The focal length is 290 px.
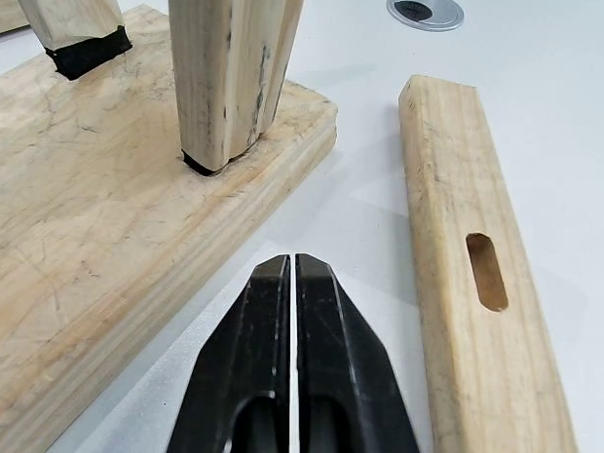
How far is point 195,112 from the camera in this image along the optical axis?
107mm

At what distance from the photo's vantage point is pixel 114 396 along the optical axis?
10.2cm

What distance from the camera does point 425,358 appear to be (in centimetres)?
11.5

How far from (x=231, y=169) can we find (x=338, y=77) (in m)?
0.124

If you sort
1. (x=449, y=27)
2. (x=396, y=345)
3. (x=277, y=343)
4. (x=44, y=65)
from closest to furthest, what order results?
1. (x=277, y=343)
2. (x=396, y=345)
3. (x=44, y=65)
4. (x=449, y=27)

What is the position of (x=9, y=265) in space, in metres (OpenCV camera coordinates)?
(-0.102, 0.013, 0.099)

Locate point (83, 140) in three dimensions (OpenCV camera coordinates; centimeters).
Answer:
(-9.6, -3.7, 13.1)

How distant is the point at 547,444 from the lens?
0.083 metres

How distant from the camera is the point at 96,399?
0.101m

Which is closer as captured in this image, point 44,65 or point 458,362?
point 458,362

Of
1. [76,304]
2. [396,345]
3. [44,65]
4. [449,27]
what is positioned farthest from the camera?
[449,27]

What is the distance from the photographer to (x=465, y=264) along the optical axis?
115 mm

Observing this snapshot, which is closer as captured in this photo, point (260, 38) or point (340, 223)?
point (260, 38)

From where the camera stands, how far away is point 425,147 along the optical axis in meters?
0.146

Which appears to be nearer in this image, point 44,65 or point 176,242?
point 176,242

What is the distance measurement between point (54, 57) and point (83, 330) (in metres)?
0.139

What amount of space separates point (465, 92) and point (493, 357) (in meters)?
0.140

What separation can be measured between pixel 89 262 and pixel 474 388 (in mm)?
134

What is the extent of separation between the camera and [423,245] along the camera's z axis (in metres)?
0.129

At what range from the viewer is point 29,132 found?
13.2 centimetres

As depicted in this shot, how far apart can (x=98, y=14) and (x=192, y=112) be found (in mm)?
92

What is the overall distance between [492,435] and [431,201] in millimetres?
86

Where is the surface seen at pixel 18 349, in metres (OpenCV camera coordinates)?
(-0.086, 0.037, 0.085)
